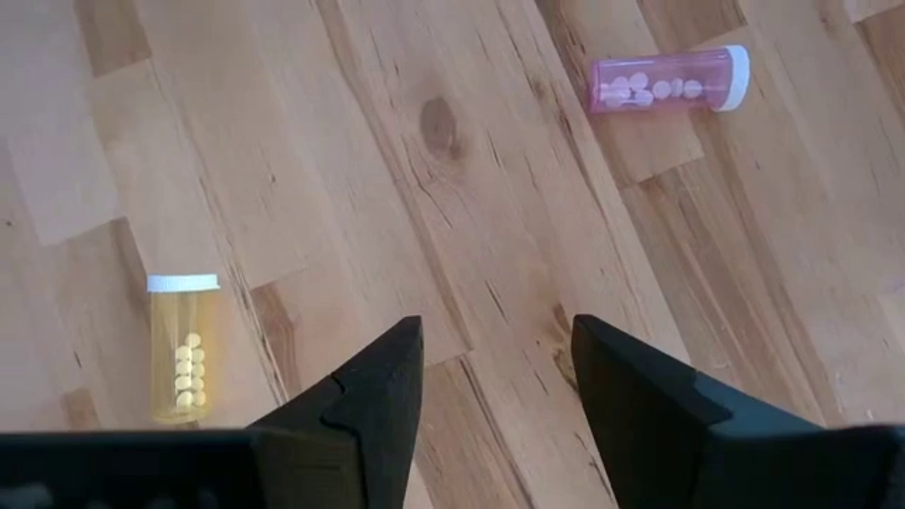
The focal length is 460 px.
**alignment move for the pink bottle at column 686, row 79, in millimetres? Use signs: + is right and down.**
[91, -57]

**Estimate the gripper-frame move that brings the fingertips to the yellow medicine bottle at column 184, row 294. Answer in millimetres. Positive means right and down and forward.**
[-133, 31, 85]

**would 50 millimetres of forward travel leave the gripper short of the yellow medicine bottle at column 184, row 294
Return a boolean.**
True

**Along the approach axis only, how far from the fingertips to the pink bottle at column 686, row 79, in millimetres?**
127

